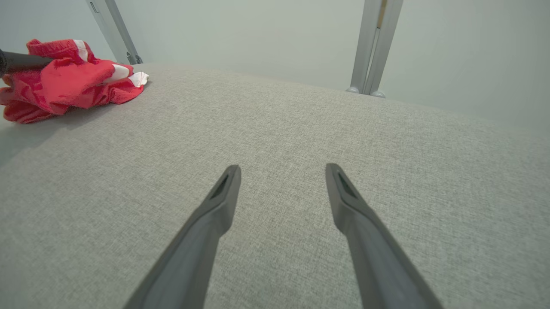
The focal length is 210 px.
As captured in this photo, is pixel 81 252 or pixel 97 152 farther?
pixel 97 152

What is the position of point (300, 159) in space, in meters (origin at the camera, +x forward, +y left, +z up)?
(0.199, -0.024, -0.005)

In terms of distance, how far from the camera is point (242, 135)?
9.09 inches

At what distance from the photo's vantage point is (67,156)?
23.1 cm

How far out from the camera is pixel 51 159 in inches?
9.06

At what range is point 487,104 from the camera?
0.461 m

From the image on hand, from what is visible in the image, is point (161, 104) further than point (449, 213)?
Yes

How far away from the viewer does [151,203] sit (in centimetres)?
17.4

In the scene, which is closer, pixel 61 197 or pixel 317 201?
pixel 317 201

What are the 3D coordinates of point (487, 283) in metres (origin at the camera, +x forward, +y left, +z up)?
(0.117, -0.125, -0.076)

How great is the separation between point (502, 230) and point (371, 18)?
49.6 cm

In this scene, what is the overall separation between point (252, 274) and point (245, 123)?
0.161m

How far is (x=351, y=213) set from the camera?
0.080 metres

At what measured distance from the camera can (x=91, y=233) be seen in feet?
0.525

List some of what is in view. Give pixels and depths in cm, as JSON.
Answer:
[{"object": "garment", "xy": [65, 81], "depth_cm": 27.1}]

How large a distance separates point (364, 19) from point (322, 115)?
0.376 m

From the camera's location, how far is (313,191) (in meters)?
0.171

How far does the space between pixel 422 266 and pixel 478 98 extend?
53.8 centimetres
